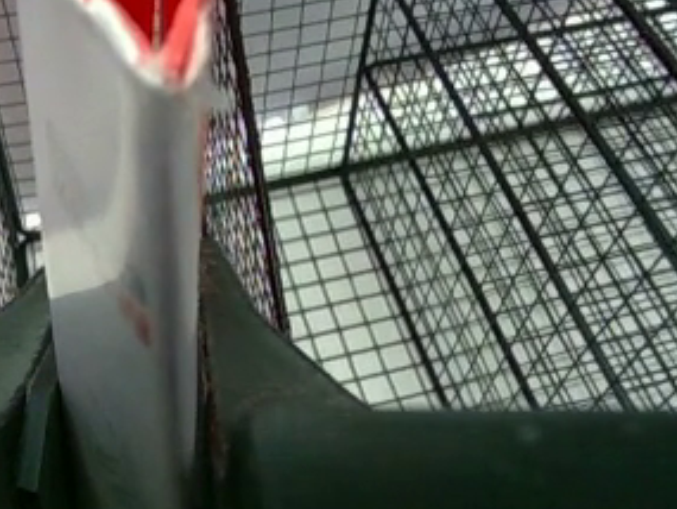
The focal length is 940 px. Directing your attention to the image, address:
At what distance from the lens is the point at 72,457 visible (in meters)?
0.094

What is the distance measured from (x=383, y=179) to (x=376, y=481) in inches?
19.31

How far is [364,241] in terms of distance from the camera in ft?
1.640

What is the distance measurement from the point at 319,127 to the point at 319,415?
50.4 cm

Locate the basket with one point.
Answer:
[554, 122]

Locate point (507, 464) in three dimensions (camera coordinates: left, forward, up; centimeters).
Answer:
(-0.6, 3.5, -0.7)

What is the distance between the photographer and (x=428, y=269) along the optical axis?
0.495 m

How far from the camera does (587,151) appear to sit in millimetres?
558

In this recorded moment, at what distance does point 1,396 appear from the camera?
81 millimetres

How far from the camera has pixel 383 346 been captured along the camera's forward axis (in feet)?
1.530

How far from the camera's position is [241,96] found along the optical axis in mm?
295

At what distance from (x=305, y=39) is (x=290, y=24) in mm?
16

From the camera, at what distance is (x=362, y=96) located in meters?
0.547

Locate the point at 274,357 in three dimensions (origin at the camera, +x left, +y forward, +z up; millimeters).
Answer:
(7, 95, -10)
